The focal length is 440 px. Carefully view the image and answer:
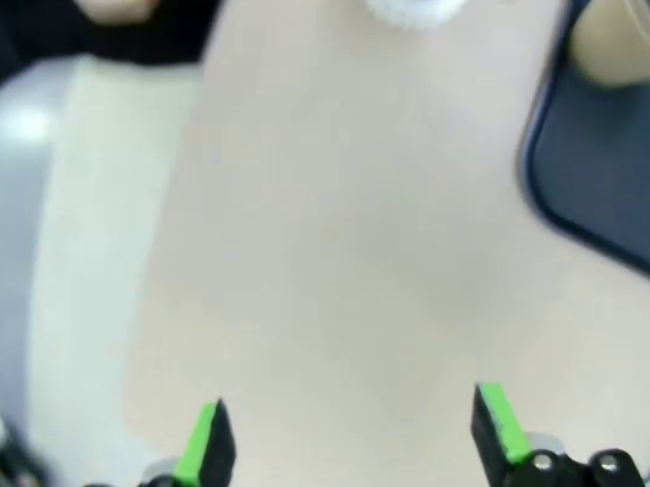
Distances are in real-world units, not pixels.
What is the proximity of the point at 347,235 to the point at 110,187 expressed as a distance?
1169 millimetres

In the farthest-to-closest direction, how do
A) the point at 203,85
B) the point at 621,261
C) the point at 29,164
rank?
the point at 29,164, the point at 203,85, the point at 621,261

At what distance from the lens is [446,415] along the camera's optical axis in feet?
1.292

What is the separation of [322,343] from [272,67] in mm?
254

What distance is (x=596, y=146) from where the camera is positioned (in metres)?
0.315

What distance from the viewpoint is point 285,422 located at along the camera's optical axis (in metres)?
0.438

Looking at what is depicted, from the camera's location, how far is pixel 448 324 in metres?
0.377

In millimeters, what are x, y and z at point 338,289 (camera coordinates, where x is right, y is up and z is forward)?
(12, -41, 395)

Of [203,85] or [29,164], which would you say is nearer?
[203,85]

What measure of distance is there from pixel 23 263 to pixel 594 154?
1.969 m

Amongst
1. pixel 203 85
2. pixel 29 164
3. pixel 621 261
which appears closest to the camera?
pixel 621 261

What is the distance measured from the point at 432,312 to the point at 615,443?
0.250 m

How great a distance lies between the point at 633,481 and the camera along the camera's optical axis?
7.4 cm

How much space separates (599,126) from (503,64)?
0.095 m

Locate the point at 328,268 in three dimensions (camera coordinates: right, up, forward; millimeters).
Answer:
(3, -22, 393)

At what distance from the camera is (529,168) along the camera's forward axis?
1.082 ft

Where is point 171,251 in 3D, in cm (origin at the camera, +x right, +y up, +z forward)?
(-15.3, -0.8, 42.9)

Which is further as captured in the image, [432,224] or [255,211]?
[255,211]

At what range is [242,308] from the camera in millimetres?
422

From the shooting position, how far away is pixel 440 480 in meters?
0.409

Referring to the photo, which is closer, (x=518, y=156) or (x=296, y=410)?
(x=518, y=156)

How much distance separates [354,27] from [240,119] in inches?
5.09

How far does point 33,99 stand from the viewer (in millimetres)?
1425
